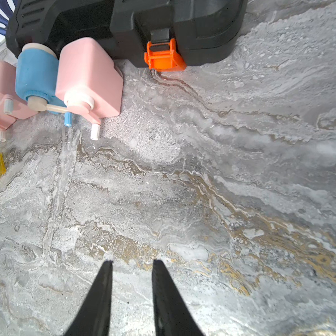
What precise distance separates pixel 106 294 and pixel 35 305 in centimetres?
28.4

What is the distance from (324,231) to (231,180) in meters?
0.077

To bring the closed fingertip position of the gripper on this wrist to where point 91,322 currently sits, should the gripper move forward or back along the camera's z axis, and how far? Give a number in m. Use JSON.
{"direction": "back", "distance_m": 0.038}

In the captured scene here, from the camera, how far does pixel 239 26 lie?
193 mm

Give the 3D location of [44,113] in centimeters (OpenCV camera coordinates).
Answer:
(-23.1, -9.7, 31.7)

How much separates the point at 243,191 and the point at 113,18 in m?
0.219

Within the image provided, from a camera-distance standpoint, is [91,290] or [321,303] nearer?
[91,290]

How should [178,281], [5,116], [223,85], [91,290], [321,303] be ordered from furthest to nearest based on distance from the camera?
1. [5,116]
2. [223,85]
3. [178,281]
4. [321,303]
5. [91,290]

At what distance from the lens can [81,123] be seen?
0.929 ft

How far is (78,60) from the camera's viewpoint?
0.655 ft

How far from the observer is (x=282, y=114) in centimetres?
20.3

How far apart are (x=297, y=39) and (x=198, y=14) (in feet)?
0.362

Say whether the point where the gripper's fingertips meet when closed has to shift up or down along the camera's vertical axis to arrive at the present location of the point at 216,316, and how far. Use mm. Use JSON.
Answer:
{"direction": "down", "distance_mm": 80}

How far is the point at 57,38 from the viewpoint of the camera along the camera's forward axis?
289 millimetres

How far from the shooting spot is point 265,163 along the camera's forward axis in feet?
0.654

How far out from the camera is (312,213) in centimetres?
18.3

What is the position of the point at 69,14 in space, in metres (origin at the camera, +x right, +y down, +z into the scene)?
(-0.142, -0.207, 0.247)

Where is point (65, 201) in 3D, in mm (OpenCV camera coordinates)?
(-156, 48, 265)

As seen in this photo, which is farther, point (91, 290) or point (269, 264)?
point (269, 264)

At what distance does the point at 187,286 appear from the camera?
0.653 feet

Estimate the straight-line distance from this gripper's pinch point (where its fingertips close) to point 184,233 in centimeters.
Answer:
12.0

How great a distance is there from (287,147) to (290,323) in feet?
0.446

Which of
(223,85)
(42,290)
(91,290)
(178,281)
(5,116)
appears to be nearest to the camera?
(91,290)

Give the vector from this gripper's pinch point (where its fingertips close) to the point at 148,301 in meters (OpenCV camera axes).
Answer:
(-0.005, 0.086, 0.113)

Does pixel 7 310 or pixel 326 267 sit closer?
pixel 326 267

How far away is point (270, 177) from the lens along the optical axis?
0.642 ft
